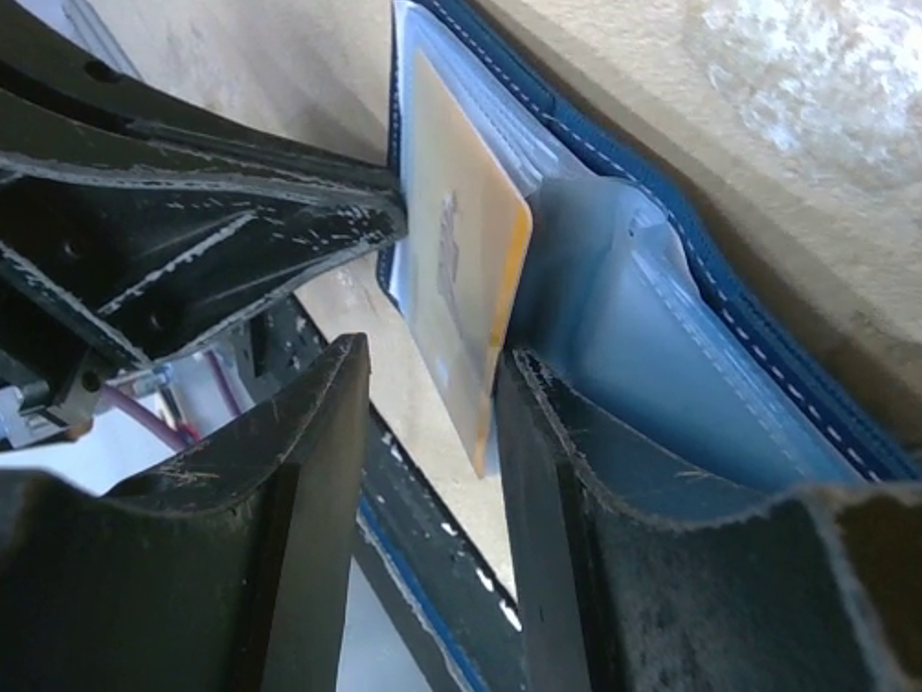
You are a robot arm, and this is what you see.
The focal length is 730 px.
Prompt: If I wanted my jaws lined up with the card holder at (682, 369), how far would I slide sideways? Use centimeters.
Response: Right: 3.9 cm

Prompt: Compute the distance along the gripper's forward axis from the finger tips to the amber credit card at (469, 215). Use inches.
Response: 0.5 in

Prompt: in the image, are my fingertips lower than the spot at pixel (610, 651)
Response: No

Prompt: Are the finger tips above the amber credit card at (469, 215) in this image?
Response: No

